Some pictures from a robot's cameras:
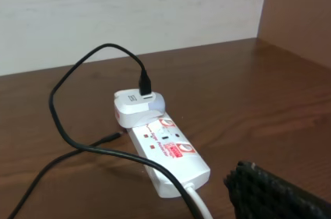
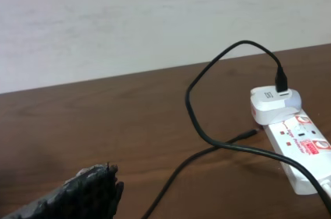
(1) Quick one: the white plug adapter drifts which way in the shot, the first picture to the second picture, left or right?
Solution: Right
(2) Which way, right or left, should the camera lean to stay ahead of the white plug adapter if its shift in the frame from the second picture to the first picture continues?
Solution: Left
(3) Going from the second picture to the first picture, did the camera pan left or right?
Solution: Right
